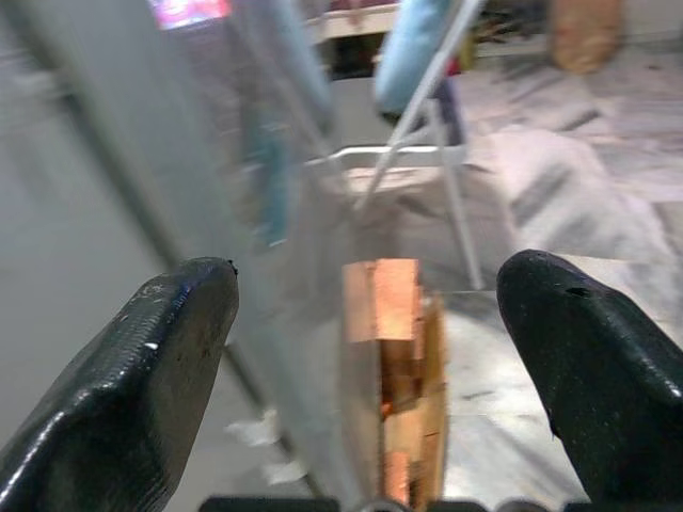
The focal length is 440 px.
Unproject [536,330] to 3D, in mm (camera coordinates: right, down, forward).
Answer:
(38, 15, 86)

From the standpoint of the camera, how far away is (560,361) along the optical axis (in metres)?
0.078

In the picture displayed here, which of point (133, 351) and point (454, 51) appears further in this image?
point (454, 51)

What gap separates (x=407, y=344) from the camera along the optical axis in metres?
0.783

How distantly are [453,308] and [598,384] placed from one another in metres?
1.002

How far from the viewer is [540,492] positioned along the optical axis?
0.756 metres

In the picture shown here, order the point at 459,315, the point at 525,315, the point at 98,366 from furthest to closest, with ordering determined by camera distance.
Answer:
1. the point at 459,315
2. the point at 525,315
3. the point at 98,366

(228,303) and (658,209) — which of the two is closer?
(228,303)

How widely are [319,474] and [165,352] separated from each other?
386mm

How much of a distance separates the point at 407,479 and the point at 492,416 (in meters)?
0.233

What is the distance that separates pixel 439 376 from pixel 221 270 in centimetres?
84.3

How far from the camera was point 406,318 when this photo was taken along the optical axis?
2.644ft

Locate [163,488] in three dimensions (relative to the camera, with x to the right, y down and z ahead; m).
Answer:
(-0.029, 0.037, 0.068)

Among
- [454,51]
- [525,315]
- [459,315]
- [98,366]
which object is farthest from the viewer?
[459,315]

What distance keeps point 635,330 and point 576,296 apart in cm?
1.1

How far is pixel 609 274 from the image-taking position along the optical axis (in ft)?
3.442

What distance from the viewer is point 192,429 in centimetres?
7.8

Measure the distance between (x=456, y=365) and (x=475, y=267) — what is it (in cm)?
23.3

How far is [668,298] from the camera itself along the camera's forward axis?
977mm

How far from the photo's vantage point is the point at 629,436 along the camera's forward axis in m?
0.063

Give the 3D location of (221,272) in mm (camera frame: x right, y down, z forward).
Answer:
(-27, 3, 92)

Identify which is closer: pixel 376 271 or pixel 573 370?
pixel 573 370

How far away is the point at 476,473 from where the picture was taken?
79.2 cm
